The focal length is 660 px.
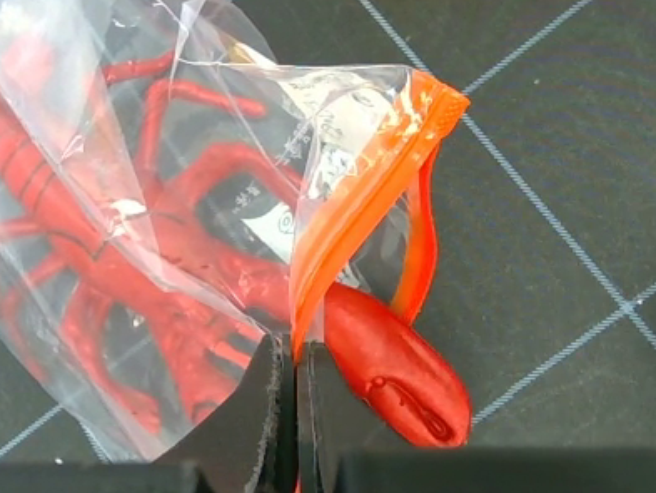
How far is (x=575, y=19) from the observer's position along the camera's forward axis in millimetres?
276

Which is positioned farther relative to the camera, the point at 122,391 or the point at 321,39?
the point at 321,39

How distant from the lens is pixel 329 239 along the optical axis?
0.452 feet

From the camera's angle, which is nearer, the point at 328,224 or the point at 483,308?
the point at 328,224

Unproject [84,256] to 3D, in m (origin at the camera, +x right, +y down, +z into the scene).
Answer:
(-0.096, 0.004, 0.255)

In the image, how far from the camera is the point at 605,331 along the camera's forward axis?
0.250 m

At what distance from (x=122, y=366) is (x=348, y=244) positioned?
15.6 cm

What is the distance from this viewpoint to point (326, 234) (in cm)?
13.8

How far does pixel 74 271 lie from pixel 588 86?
22.1cm

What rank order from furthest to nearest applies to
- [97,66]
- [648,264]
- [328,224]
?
1. [648,264]
2. [97,66]
3. [328,224]

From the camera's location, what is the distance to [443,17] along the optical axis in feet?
0.943

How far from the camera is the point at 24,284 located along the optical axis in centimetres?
27.9

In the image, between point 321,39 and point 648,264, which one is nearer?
point 648,264

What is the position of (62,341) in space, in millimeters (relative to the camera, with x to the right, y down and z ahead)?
(-113, 41, 274)

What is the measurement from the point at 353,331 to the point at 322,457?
0.538 feet

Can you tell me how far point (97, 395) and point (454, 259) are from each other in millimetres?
159

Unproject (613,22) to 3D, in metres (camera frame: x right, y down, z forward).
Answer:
(0.116, -0.091, 0.273)

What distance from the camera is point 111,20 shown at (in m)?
0.233

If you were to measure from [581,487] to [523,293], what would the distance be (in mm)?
234

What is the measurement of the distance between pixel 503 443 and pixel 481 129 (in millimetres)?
126

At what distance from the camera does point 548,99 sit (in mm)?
272

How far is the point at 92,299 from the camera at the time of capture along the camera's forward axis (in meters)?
0.259

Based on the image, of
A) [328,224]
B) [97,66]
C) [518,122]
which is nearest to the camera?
[328,224]
